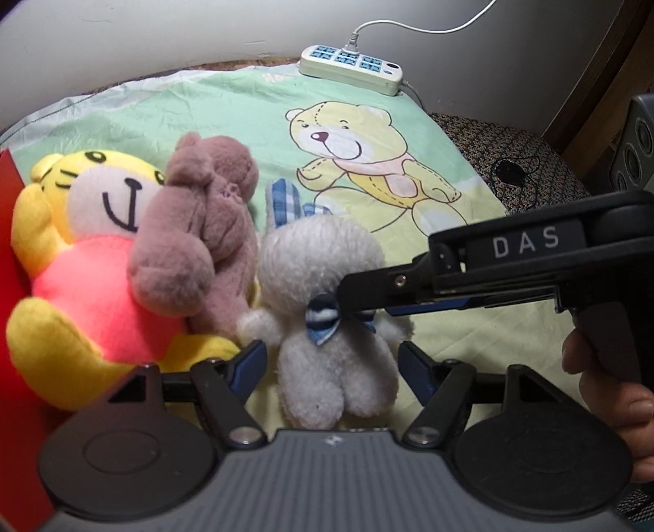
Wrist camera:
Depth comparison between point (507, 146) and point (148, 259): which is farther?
Point (507, 146)
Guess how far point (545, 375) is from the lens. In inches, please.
8.8 inches
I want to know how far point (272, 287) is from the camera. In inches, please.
6.0 inches
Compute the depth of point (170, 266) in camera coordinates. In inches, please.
4.5 inches
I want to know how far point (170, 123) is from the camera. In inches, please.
11.6 inches
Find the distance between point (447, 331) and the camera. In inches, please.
9.0 inches
